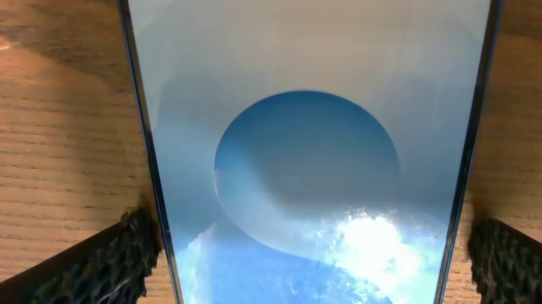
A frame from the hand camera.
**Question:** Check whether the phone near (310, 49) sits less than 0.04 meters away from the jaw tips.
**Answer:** No

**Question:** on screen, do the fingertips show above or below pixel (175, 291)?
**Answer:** Above

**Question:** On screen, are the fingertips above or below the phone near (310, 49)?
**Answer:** Below

